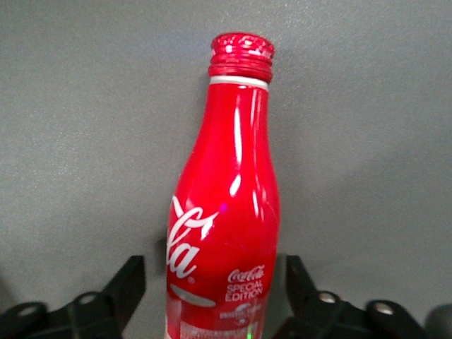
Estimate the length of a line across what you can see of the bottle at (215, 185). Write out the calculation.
Physical span: about 4.4 cm
Endpoints: (178, 183), (277, 190)
Apparent span = sqrt((277 - 178)^2 + (190 - 183)^2) = 99 px
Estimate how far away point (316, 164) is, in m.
0.154
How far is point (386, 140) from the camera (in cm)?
15.5
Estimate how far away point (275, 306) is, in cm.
16.4
